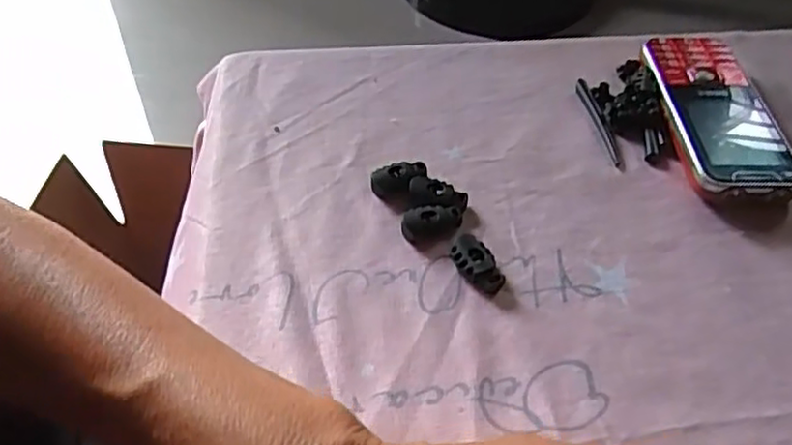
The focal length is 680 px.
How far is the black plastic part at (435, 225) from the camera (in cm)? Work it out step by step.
Edge pixels: (401, 230), (462, 216)
True size ~ 3.0 cm
Apparent size = sqrt((462 - 401)**2 + (230 - 216)**2) = 63 px
Depth = focal length * true size / apparent size = 680 * 3.0 / 63 = 32.4 cm
